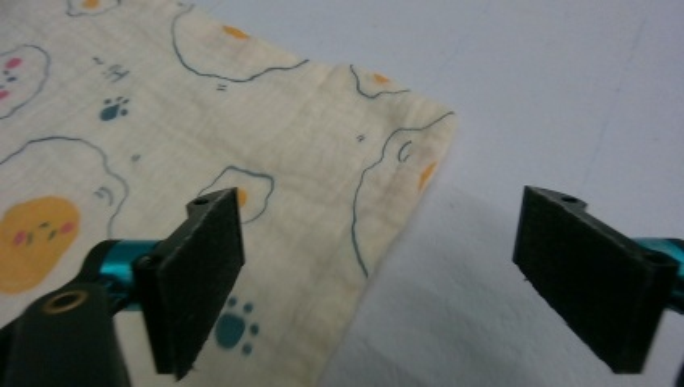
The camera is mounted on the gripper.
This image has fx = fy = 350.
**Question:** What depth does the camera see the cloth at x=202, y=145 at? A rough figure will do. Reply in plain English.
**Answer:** The distance between the lens and the cloth at x=202, y=145 is 6in.

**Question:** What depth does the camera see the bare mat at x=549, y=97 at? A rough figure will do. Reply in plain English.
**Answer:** The distance between the lens and the bare mat at x=549, y=97 is 6in.

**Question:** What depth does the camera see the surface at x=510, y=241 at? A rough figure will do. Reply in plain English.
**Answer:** The distance between the lens and the surface at x=510, y=241 is 5in.

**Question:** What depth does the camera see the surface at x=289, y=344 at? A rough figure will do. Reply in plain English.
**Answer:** The distance between the lens and the surface at x=289, y=344 is 4in.

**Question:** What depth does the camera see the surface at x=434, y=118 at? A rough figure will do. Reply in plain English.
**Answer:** The distance between the lens and the surface at x=434, y=118 is 6in.

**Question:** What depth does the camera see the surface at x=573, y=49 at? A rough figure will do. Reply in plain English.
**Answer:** The distance between the lens and the surface at x=573, y=49 is 7in.

